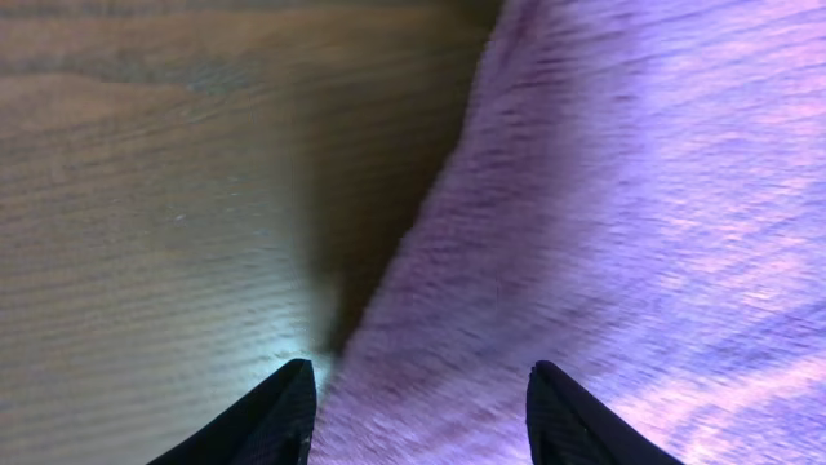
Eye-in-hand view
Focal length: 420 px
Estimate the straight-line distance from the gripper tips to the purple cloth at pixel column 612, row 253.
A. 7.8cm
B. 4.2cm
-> A. 7.8cm
